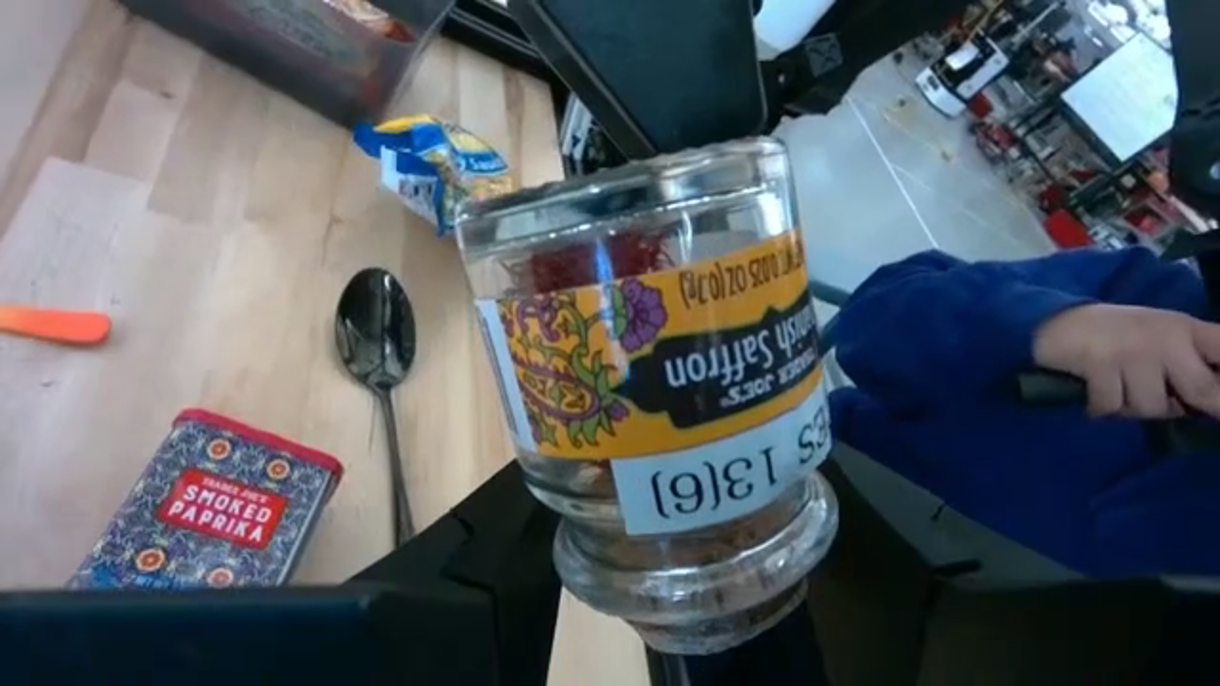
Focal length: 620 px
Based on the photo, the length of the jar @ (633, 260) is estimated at 5.8 cm.
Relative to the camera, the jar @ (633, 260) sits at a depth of 6.2 cm.
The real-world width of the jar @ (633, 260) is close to 3.8 cm.
